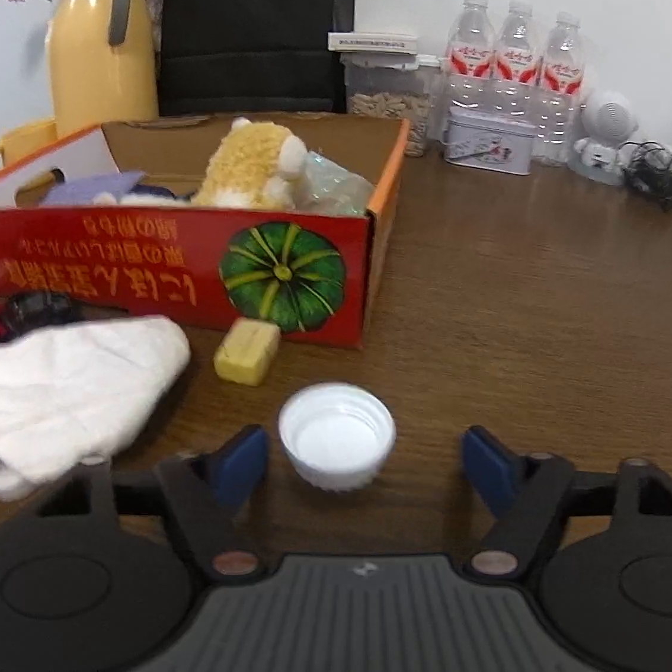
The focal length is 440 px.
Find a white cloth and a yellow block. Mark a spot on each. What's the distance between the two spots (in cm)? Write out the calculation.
White cloth: at (58, 397), depth ≈ 14.2 cm
Yellow block: at (246, 352), depth ≈ 19.4 cm
Offset in the image plane ≈ 7.0 cm
Depth offset = 19.4 − 14.2 = 5.2 cm
Total distance = √(offset in the image plane² + depth offset²) = √(7.0² + 5.2²) = 8.7 cm
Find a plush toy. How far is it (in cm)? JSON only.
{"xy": [255, 168], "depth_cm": 21.2}
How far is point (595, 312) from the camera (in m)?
0.264
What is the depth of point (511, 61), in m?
0.476
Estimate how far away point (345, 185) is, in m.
0.257
